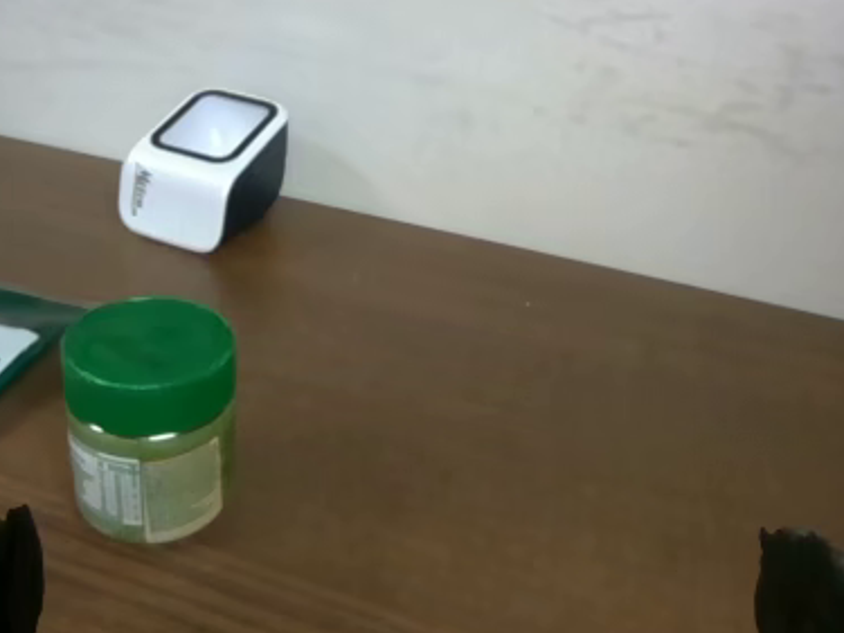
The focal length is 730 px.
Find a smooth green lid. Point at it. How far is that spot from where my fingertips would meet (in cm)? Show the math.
Where the fingertips would meet: pixel (381, 565), depth ≈ 9.5 cm
Smooth green lid: pixel (147, 348), depth ≈ 28.0 cm
Forward = object depth - fingertip depth = 28.0 - 9.5 = 18.5 cm
Right of the fingertips ≈ -9.0 cm
Down from the fingertips ≈ -1.5 cm
Total distance = sqrt(forward^2 + right^2 + down^2) = sqrt(18.5^2 + (-9.0)^2 + (-1.5)^2) = 20.6 cm
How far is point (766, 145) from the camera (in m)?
0.533
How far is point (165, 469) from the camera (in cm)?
28.0
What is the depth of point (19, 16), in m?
0.637
